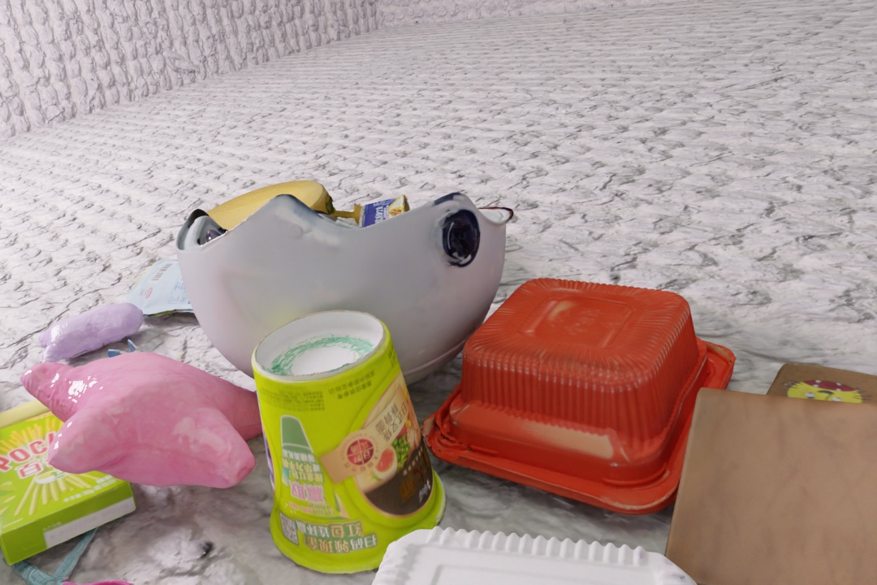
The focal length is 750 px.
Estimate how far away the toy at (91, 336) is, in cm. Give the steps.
Edges: (43, 352), (143, 314)
True size: about 10.8 cm
Size in pixels = sqrt((143 - 43)^2 + (352 - 314)^2) = 107 px
Distance from the camera = focal length * true size / size in pixels = 750 * 10.8 / 107 = 75.7 cm
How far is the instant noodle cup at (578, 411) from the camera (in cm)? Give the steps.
Edges: (425, 437), (734, 356)
True size: about 21.0 cm
Size in pixels = sqrt((734 - 425)^2 + (437 - 356)^2) = 319 px
Distance from the camera = focal length * true size / size in pixels = 750 * 21.0 / 319 = 49.4 cm
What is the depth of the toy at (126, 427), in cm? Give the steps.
Edges: (27, 391), (257, 397)
True size: about 15.9 cm
Size in pixels = sqrt((257 - 27)^2 + (397 - 391)^2) = 230 px
Distance from the camera = focal length * true size / size in pixels = 750 * 15.9 / 230 = 51.8 cm
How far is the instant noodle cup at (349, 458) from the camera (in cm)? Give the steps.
Edges: (349, 310), (349, 573)
True size: about 15.6 cm
Size in pixels = 573 - 310 = 263 px
Distance from the camera = focal length * true size / size in pixels = 750 * 15.6 / 263 = 44.5 cm
